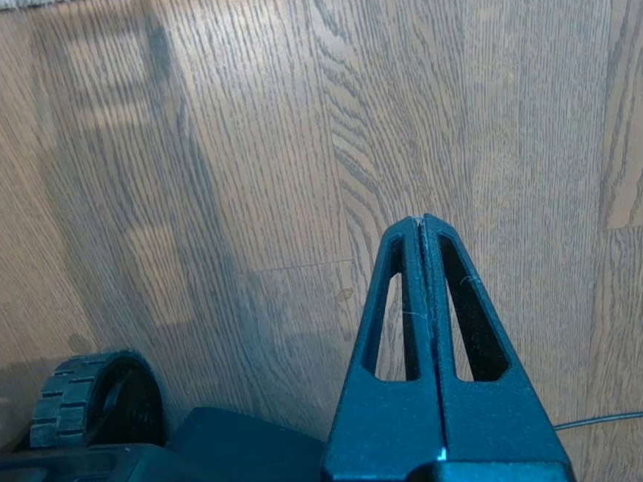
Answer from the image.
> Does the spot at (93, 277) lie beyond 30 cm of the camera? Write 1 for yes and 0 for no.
1
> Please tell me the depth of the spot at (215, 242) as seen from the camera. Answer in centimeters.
50.9 cm
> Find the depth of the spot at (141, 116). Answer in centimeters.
46.7 cm
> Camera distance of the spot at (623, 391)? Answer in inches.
20.1 in
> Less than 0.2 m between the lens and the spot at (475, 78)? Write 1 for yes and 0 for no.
0
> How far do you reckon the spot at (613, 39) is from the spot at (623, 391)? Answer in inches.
15.3 in
